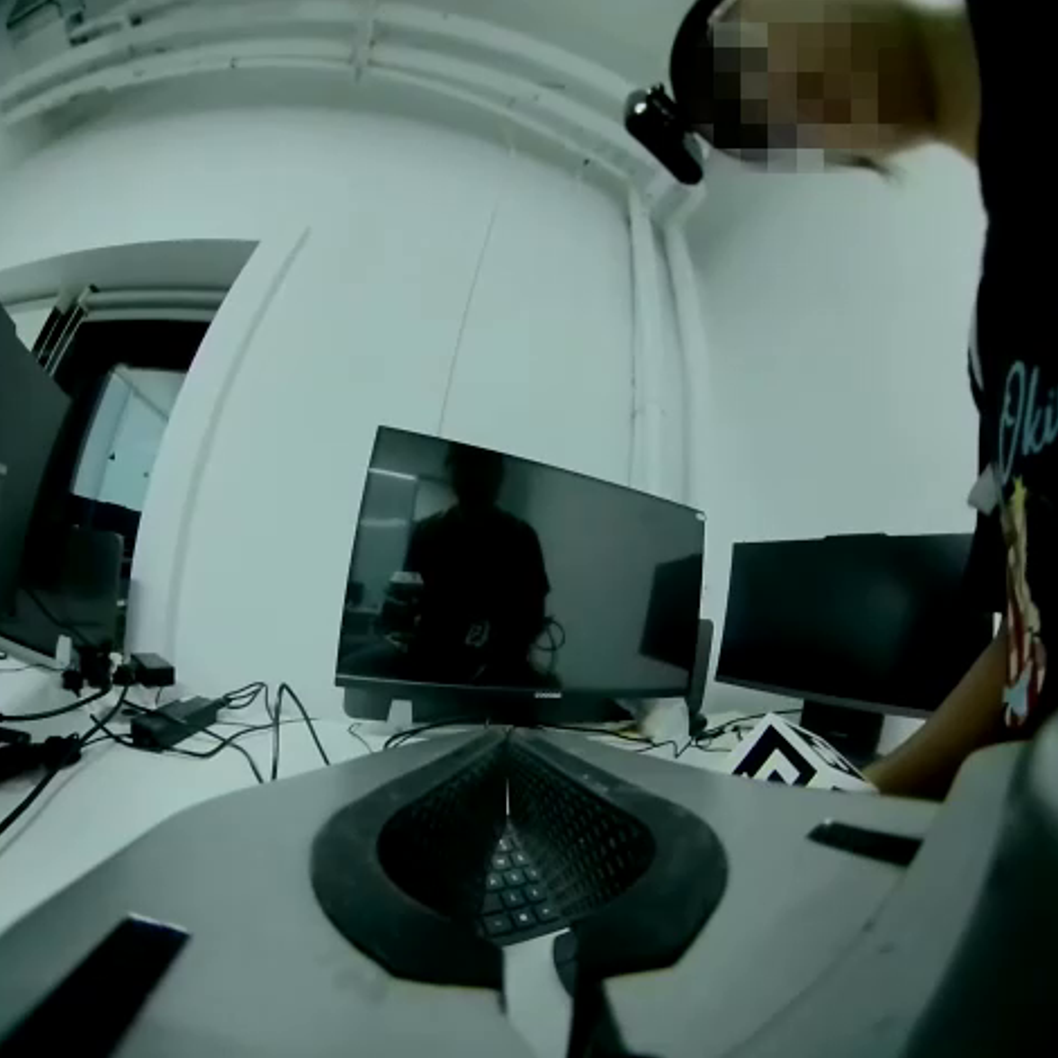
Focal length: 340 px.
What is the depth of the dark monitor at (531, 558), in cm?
51.9
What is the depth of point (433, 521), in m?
0.465
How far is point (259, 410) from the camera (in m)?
0.580
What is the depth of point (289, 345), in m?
0.600
